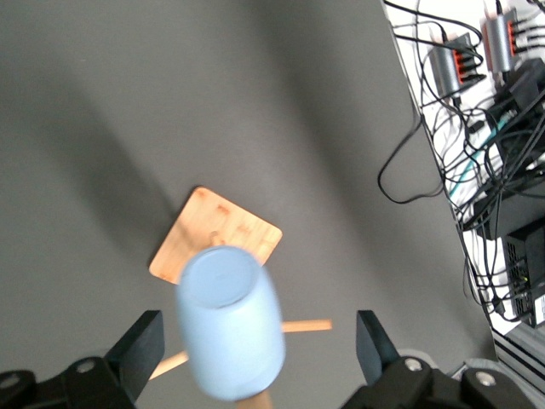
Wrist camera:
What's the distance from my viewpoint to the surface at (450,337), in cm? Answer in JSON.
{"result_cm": 73.9}
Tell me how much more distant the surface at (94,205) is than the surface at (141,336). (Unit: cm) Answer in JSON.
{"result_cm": 34.4}
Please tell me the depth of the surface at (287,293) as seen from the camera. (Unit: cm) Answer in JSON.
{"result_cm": 59.6}
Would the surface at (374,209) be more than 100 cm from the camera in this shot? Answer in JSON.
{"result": false}
